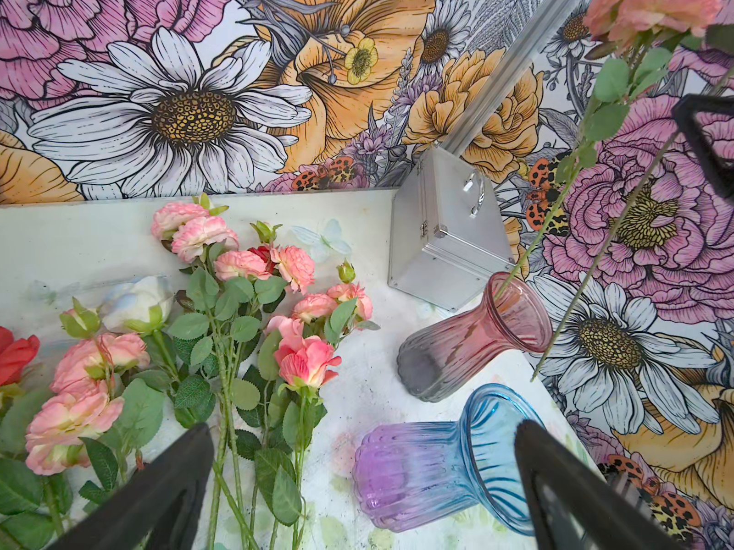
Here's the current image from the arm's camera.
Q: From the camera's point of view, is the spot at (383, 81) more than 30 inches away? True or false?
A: false
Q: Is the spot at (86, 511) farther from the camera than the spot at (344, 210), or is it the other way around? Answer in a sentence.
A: Of the pair the spot at (86, 511) and the spot at (344, 210), the one farther out is the spot at (344, 210).
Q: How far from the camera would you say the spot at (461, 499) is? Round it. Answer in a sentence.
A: The depth of the spot at (461, 499) is 11 inches.
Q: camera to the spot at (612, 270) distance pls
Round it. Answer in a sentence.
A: The picture puts the spot at (612, 270) at a depth of 23 inches.
